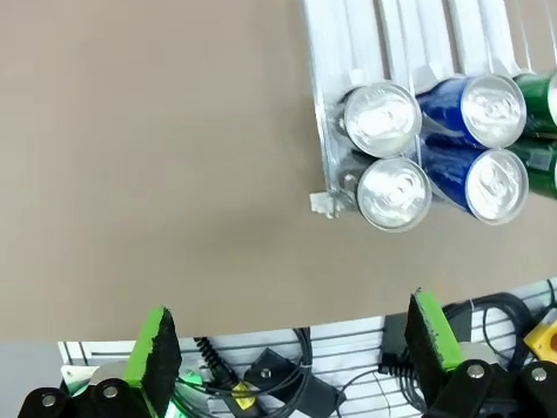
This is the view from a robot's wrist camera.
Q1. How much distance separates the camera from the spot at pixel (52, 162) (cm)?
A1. 41.0 centimeters

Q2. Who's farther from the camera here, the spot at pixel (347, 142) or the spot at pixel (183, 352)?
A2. the spot at pixel (183, 352)

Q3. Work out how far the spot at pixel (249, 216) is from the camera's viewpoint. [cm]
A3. 42.1 centimeters

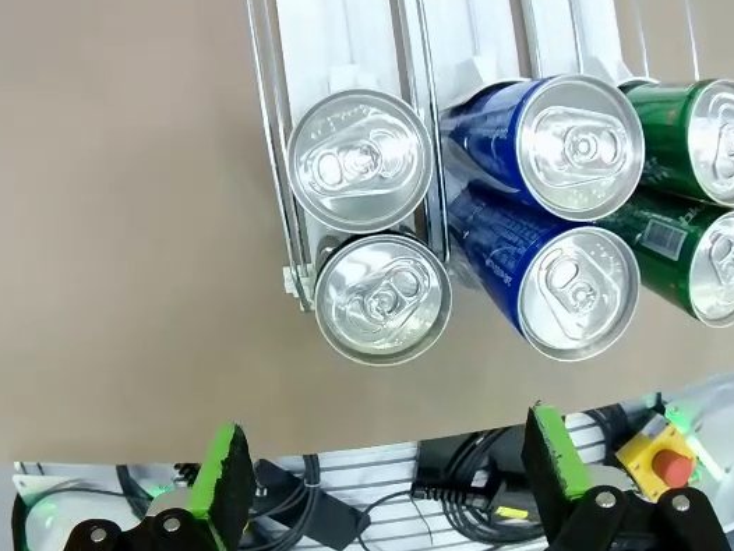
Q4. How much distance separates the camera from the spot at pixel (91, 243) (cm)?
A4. 29.9 centimeters

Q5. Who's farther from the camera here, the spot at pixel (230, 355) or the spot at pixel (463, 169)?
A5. the spot at pixel (230, 355)

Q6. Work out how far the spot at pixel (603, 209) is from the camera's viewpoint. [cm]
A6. 16.7 centimeters

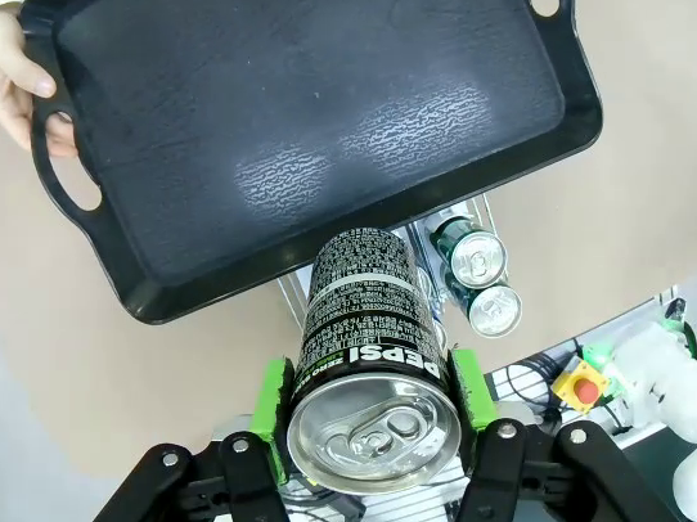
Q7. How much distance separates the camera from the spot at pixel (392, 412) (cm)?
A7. 13.4 centimeters

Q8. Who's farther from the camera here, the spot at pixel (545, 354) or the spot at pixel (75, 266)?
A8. the spot at pixel (545, 354)

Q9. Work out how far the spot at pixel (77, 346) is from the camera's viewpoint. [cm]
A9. 57.2 centimeters

